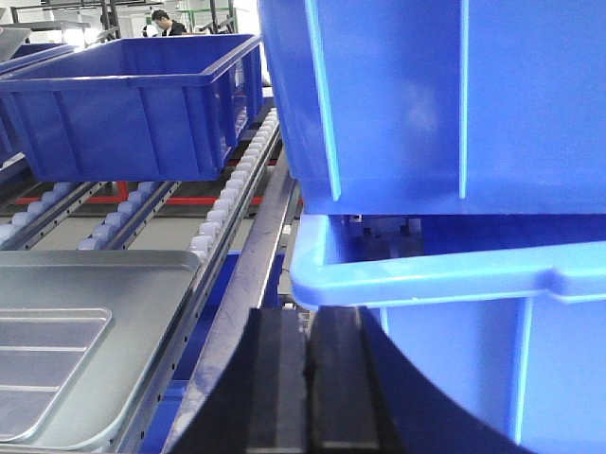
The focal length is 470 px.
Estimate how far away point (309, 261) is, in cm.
24.2
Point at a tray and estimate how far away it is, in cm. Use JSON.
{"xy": [142, 286], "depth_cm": 48.7}
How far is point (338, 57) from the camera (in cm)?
24.6
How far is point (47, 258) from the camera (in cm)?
54.0
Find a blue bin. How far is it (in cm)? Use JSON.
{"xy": [142, 109], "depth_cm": 69.0}
